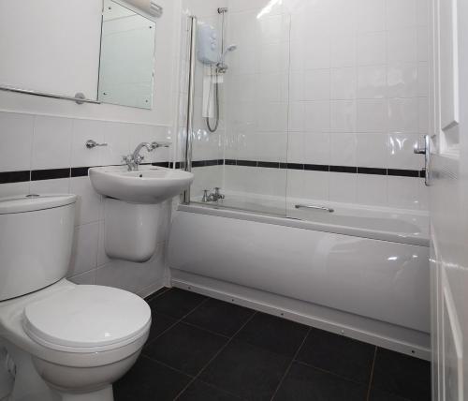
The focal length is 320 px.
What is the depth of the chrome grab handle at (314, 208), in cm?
241.0
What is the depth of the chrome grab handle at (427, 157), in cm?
101.9
